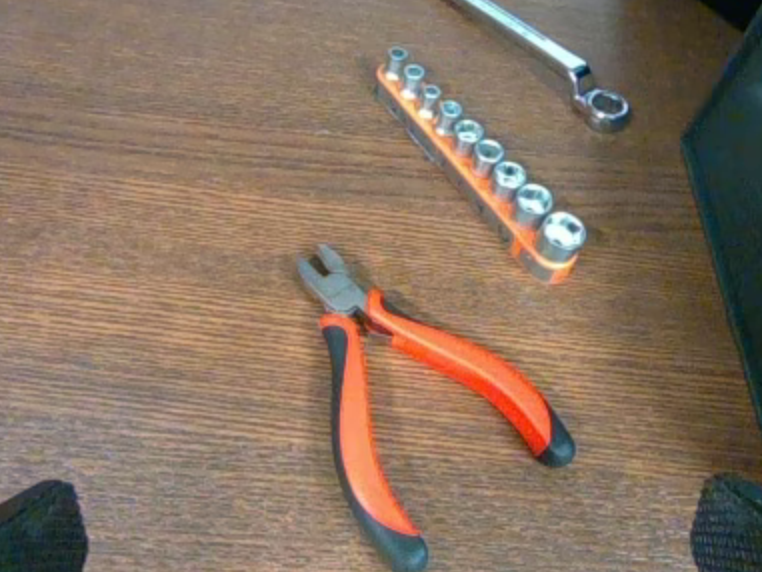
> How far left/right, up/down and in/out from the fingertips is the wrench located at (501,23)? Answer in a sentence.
The end effector reaches the wrench located at (501,23) with its fingertips after moving 5.1 cm right, 4.8 cm up and 26.2 cm forward.
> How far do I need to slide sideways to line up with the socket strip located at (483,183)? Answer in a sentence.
Measured sideways from the fingers, the position of the socket strip located at (483,183) is 3.4 cm right.
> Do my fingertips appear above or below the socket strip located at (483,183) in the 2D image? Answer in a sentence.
The fingertips appear below the socket strip located at (483,183) in the 2D image.
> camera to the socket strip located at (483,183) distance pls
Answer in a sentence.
The distance from the camera to the socket strip located at (483,183) is 24.9 cm.
